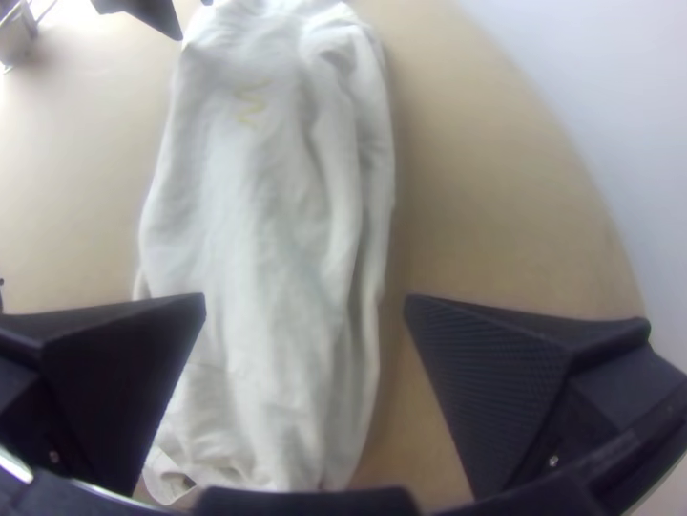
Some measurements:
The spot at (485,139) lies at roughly 34 cm from the camera.
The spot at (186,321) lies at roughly 9 cm from the camera.
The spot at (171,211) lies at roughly 19 cm from the camera.
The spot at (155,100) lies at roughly 24 cm from the camera.
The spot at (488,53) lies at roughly 40 cm from the camera.
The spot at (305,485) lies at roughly 16 cm from the camera.
